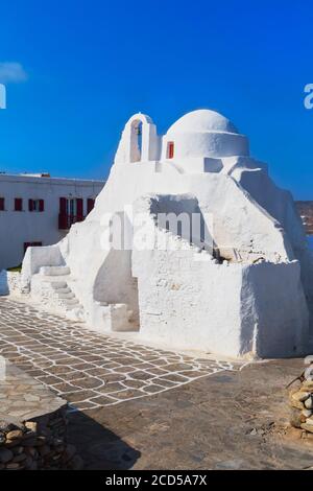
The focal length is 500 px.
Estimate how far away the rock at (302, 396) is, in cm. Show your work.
Edge pixels: (291, 397), (312, 397)
Physical span ≈ 25.4 cm
Span in pixels = 312 - 291 = 21 px
Depth = focal length * physical span / span in pixels = 500 * 25.4 / 21 = 604.8 cm
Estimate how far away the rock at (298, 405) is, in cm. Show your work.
Edge pixels: (290, 401), (304, 407)
Physical span ≈ 17.9 cm
Span in pixels = sqrt((304 - 290)^2 + (407 - 401)^2) = 15 px
Depth = focal length * physical span / span in pixels = 500 * 17.9 / 15 = 596.7 cm
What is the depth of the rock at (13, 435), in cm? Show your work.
Edge pixels: (6, 437), (23, 433)
Physical span ≈ 15.2 cm
Span in pixels = sqrt((23 - 6)^2 + (437 - 433)^2) = 17 px
Depth = focal length * physical span / span in pixels = 500 * 15.2 / 17 = 447.1 cm
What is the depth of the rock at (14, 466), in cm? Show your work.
Edge pixels: (5, 466), (22, 466)
Physical span ≈ 14.6 cm
Span in pixels = 22 - 5 = 17 px
Depth = focal length * physical span / span in pixels = 500 * 14.6 / 17 = 429.4 cm
